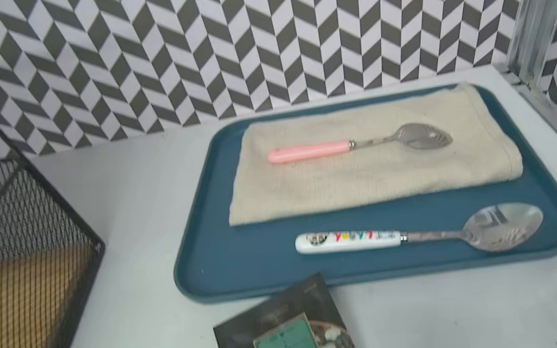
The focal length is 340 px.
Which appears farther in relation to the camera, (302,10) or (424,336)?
(302,10)

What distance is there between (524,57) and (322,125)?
0.952 feet

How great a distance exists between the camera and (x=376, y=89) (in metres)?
0.477

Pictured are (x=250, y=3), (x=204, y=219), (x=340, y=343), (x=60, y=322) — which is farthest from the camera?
(x=250, y=3)

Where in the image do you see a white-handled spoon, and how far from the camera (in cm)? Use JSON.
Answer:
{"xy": [348, 241], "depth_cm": 26.5}

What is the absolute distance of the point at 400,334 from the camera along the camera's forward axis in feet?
0.695

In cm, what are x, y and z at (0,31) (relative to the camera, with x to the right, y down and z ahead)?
(-31.3, -14.7, 43.4)

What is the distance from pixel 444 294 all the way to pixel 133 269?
26.4cm

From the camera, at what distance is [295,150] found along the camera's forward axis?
36.1cm

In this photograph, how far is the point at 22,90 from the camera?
1.564 feet

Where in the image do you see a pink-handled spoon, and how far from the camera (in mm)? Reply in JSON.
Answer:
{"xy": [312, 154], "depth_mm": 356}

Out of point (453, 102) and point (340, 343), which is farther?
point (453, 102)

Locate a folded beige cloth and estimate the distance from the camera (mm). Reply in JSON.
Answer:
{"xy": [376, 191], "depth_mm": 299}

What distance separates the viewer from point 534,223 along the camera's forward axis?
0.233 meters

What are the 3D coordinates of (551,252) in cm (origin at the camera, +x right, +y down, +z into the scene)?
(20.1, 5.4, 22.7)

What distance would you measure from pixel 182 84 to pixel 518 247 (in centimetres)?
42.0

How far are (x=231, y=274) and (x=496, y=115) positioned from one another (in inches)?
12.76

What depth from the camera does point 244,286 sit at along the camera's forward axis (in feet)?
0.878

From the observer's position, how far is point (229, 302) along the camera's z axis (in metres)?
0.263

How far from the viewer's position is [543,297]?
21.0 cm
